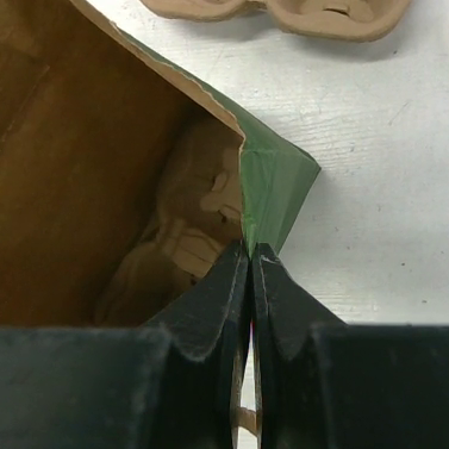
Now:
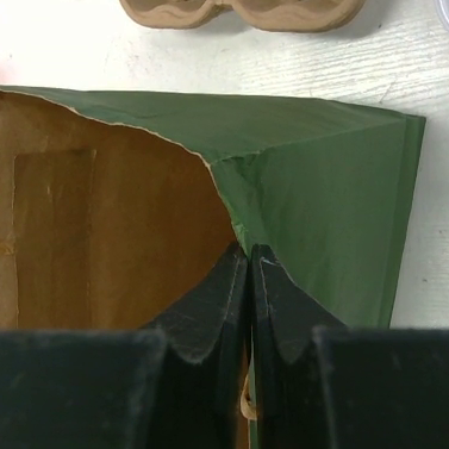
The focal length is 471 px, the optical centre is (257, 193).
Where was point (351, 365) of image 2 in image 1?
on the gripper
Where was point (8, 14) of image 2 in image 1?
out of view
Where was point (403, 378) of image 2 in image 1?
on the gripper
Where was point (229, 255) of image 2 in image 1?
on the gripper
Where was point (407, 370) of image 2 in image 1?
on the gripper
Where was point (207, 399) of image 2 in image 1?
on the gripper
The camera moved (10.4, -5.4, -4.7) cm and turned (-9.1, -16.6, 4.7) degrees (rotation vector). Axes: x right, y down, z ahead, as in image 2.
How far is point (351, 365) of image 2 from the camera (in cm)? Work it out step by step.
In image 1: it moves with the camera, so can't triangulate
Estimated depth ≈ 3.1 cm
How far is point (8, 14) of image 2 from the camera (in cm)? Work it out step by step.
In image 1: out of view, so can't triangulate
Estimated depth ≈ 53.7 cm
